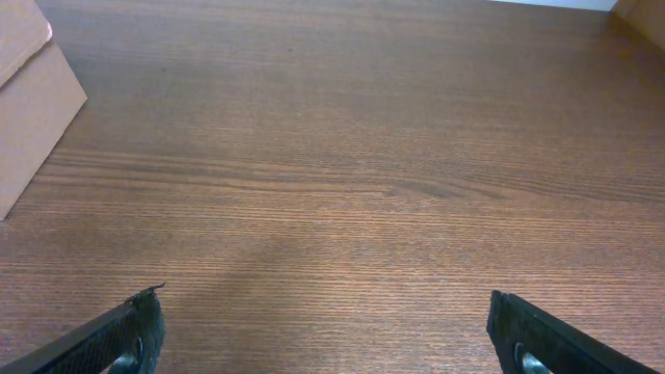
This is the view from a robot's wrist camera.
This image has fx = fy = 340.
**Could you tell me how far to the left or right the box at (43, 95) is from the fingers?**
Left by 0.218 metres.

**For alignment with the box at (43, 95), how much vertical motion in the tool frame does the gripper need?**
Up by 0.029 metres.

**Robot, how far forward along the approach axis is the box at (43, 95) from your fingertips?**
0.184 metres.

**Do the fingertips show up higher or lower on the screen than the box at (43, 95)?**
Lower.

